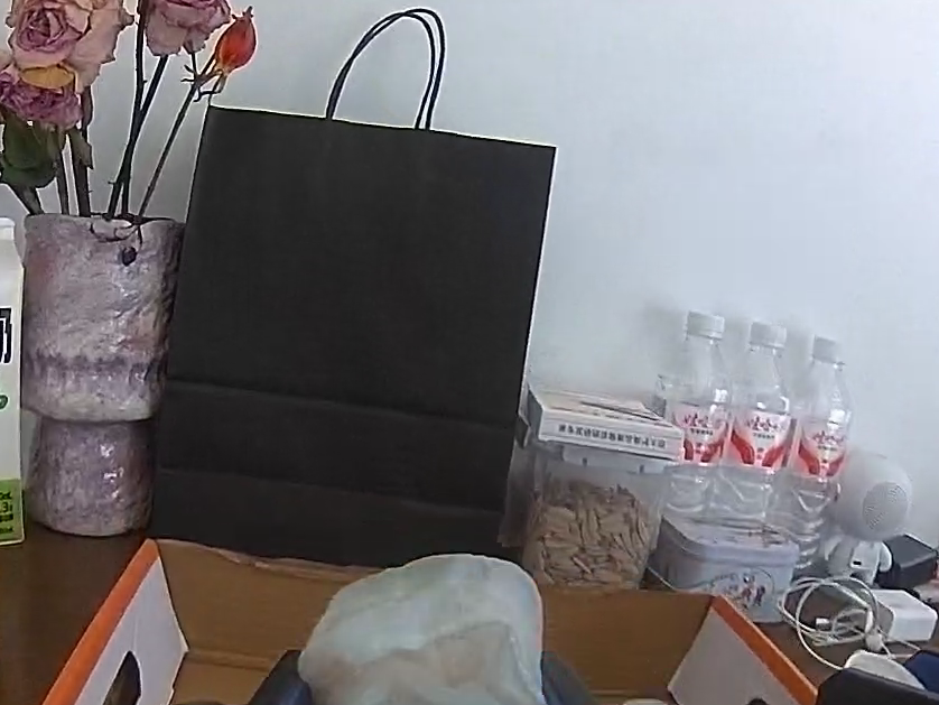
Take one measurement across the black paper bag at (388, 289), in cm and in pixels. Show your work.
True size ≈ 24.8 cm
Edges: (182, 259), (531, 310)
Size in the image = √((531 − 182)² + (310 − 259)²) = 353 px
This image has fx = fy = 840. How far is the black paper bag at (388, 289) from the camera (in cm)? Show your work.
Distance = focal length × true size / size in the image = 840 × 24.8 / 353 = 59.0 cm
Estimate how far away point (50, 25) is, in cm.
41.1
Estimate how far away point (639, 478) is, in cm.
60.2
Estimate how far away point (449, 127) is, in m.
0.646
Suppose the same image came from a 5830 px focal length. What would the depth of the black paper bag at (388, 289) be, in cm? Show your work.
Distance = focal length × true size / size in the image = 5830 × 24.8 / 353 = 409.6 cm
